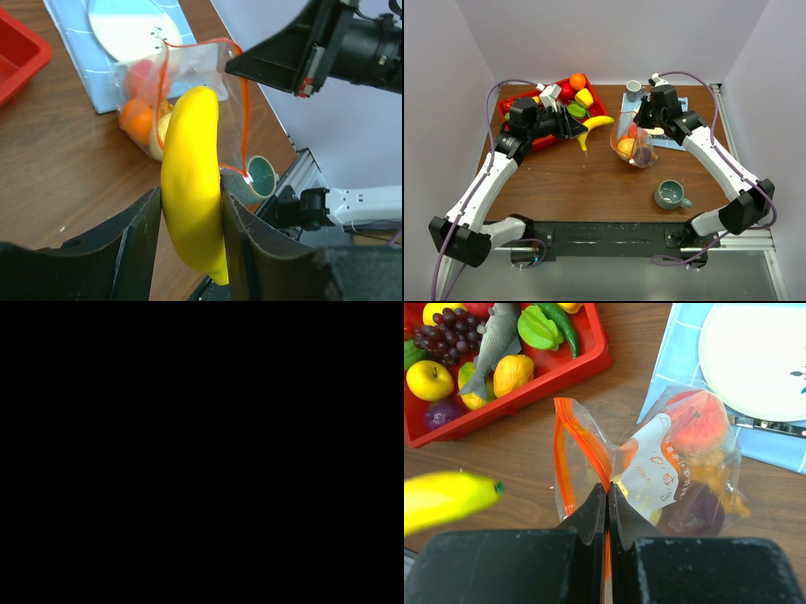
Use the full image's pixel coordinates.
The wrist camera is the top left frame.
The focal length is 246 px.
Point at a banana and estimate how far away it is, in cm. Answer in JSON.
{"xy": [188, 138], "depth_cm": 13.8}
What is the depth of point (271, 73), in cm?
26.6
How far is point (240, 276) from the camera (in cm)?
6.8
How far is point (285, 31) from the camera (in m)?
0.243
